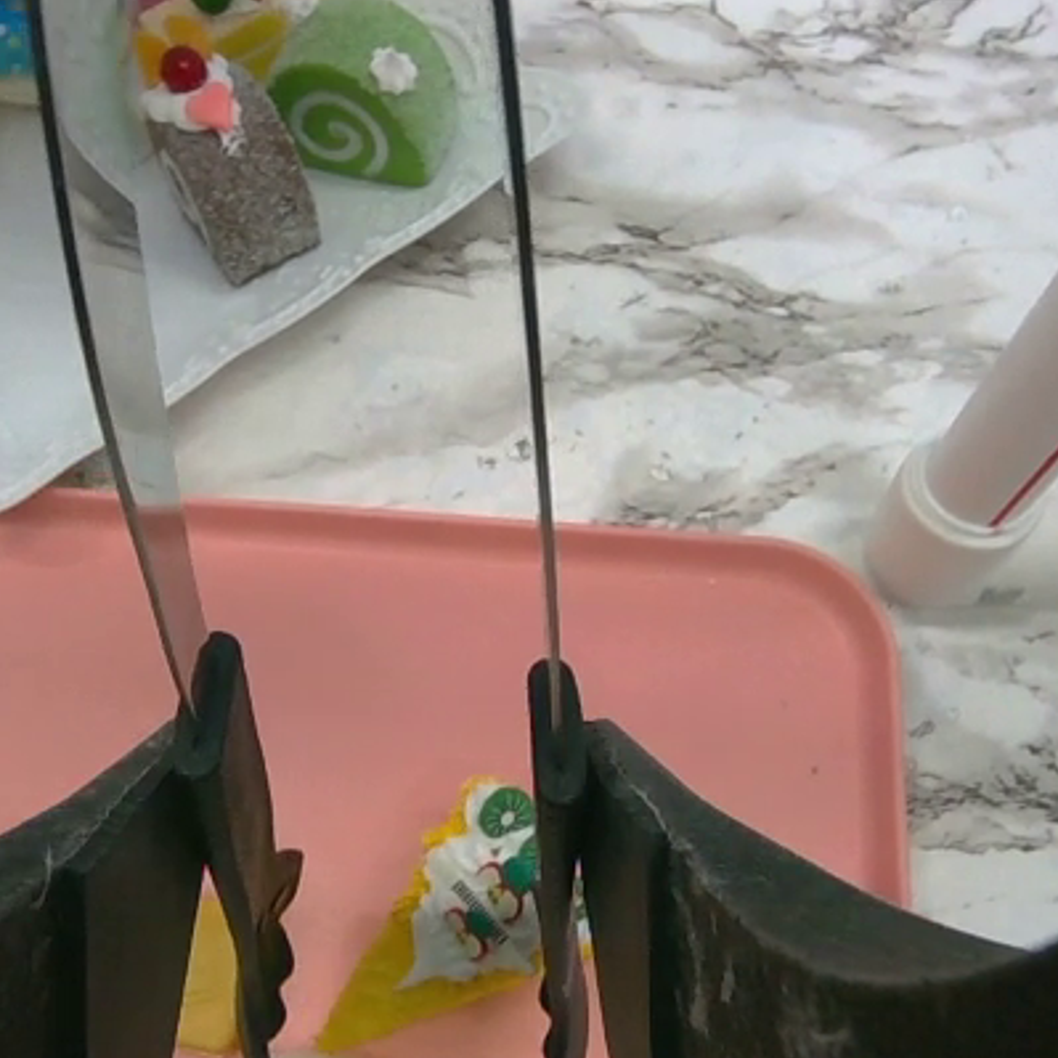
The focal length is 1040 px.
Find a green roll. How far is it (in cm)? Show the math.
Position in the image: (361, 80)
Opposite edges: (274, 68), (456, 104)
Apparent size = sqrt((456 - 274)**2 + (104 - 68)**2) = 186 px
Physical size ~ 6.0 cm
Depth = focal length * physical size / apparent size = 1040 * 6.0 / 186 = 33.5 cm
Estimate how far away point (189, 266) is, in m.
0.35
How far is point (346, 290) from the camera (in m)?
0.35
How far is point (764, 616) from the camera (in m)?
0.29
